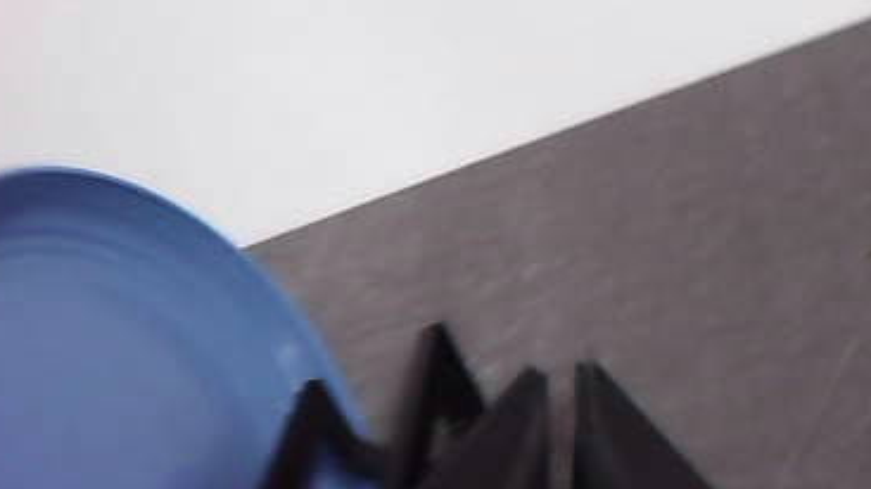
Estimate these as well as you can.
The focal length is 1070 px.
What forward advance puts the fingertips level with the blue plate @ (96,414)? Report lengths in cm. The blue plate @ (96,414) is 20.0 centimeters ahead.
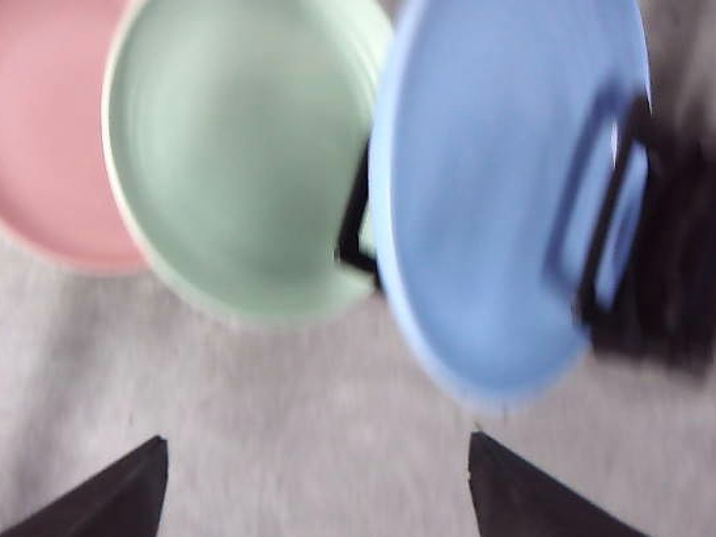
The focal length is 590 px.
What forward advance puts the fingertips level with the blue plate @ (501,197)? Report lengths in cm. The blue plate @ (501,197) is 16.5 centimeters ahead.
